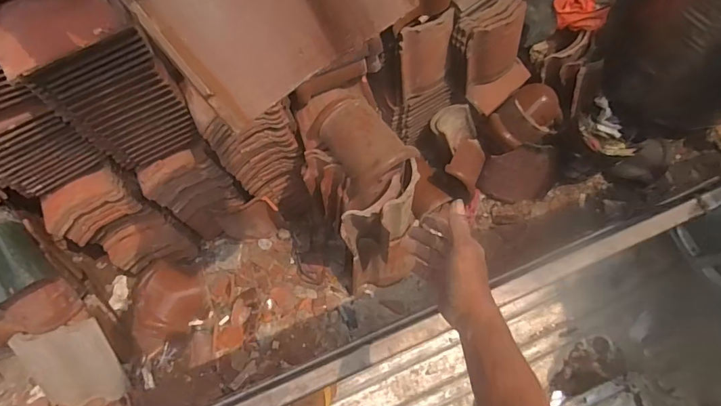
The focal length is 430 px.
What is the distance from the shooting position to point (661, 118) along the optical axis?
2.11 metres

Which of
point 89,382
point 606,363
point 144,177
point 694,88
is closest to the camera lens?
point 606,363

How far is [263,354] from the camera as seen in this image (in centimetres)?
187.5

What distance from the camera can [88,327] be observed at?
5.334 ft

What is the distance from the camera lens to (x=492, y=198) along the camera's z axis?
6.855ft

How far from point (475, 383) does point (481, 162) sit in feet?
5.50

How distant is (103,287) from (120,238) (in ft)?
1.19

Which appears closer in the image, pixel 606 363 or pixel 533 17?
pixel 606 363

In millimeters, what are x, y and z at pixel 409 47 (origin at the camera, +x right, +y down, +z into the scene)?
(189, -612, 1686)

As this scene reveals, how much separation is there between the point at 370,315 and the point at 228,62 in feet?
5.25

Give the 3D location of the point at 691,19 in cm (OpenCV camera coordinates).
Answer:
(130.1, -72.5, 172.8)

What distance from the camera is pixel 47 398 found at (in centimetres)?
178.6

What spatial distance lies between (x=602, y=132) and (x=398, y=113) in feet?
2.85

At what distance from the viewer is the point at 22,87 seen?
1062mm

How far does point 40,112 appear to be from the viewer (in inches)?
45.74

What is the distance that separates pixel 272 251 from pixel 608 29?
2.04m

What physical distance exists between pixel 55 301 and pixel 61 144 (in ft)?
1.97

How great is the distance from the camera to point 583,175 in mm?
2059

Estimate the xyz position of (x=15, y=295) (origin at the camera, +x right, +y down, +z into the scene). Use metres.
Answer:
(-1.125, 0.302, 1.370)

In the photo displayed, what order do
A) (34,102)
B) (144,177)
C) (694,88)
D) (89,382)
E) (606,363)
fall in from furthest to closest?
(694,88) > (89,382) > (144,177) > (606,363) > (34,102)

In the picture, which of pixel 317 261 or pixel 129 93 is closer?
pixel 129 93

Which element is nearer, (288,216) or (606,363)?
(606,363)

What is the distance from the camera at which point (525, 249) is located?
211.7 cm
